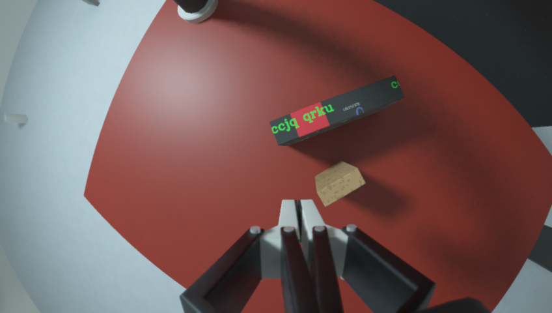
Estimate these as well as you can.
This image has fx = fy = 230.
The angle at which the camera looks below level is 81 deg.
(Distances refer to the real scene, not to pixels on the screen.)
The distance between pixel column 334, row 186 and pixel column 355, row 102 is 0.108 meters.
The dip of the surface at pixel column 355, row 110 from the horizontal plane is 0 deg.
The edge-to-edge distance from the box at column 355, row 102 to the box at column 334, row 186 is 0.056 meters.
